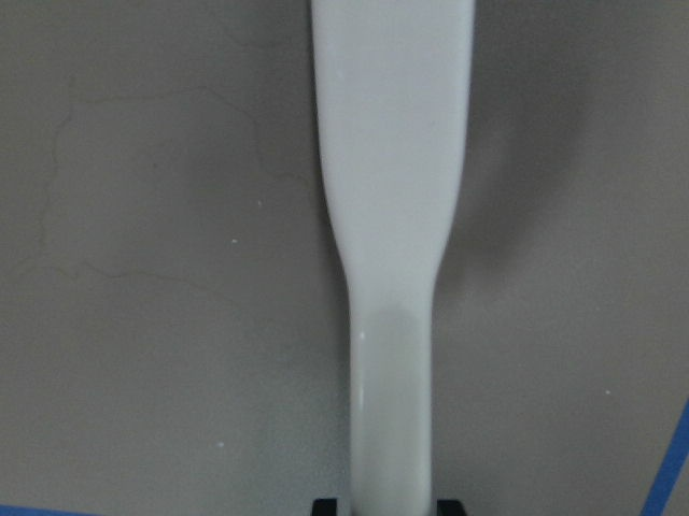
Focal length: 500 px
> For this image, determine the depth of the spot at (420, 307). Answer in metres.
0.164 metres.
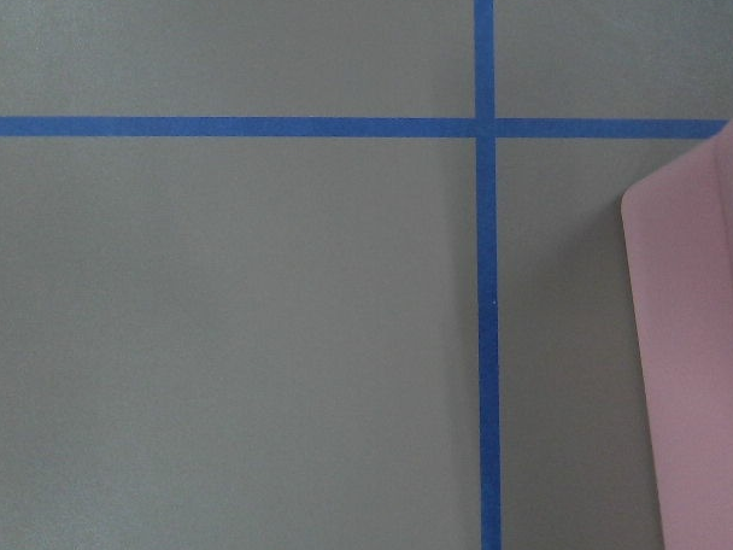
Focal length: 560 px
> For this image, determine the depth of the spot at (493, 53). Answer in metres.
0.283 metres.
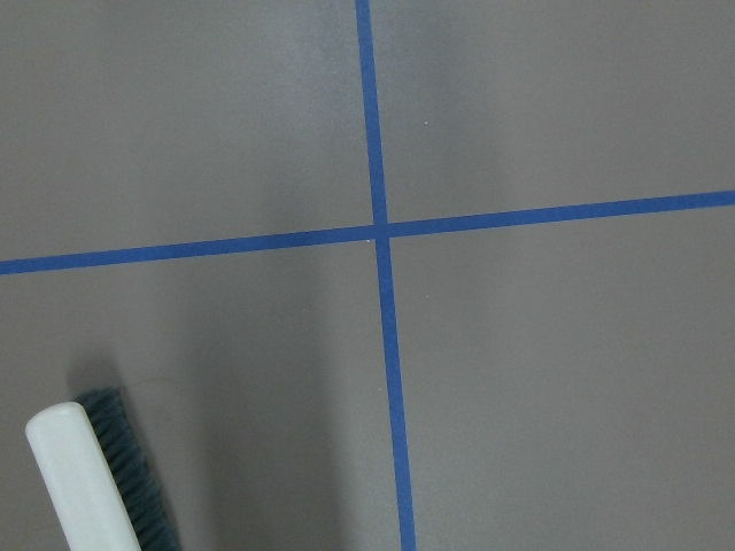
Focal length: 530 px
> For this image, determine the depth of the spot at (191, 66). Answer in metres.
0.375 metres.
